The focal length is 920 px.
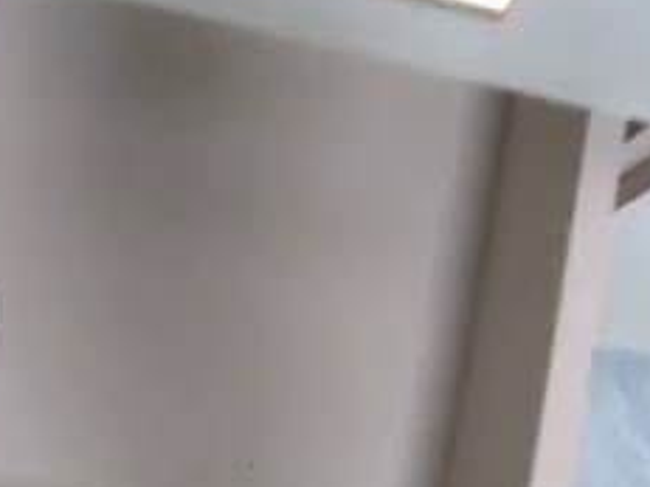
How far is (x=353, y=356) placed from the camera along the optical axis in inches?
21.28

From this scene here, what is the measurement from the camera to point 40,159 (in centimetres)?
53.5

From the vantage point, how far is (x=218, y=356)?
52.9 cm

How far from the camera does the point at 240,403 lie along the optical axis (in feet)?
1.723

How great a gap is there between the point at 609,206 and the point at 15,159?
12.82 inches

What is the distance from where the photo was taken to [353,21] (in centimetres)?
38.7

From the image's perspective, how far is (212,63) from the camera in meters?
0.572

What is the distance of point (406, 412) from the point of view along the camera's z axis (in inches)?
21.18

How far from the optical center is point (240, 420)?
1.716 ft

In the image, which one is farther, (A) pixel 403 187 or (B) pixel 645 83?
(A) pixel 403 187

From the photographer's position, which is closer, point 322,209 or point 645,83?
point 645,83

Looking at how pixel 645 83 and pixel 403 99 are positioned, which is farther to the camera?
pixel 403 99

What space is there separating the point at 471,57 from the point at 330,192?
6.98 inches

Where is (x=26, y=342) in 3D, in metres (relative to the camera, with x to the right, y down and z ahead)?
(-0.170, 0.056, 0.514)

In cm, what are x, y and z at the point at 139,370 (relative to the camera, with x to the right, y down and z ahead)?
(-10.7, 7.3, 52.1)

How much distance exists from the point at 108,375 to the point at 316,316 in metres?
0.125

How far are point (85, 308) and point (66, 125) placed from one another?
10.9 cm

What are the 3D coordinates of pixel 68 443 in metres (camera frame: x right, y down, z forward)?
(-0.145, 0.113, 0.507)

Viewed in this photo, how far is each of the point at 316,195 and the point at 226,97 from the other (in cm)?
8.2

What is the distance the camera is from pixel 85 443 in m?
0.508

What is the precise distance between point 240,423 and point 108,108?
0.203 metres
